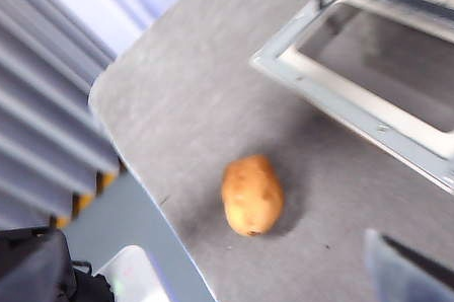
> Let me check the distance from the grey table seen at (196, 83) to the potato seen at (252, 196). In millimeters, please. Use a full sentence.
From the grey table seen at (196, 83) to the potato seen at (252, 196) it is 272 mm.
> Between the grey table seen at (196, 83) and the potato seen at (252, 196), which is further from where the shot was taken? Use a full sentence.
Of the two, the potato seen at (252, 196) and the grey table seen at (196, 83), the farther is the grey table.
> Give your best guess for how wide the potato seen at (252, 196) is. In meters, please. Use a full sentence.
The potato seen at (252, 196) measures 0.063 m across.
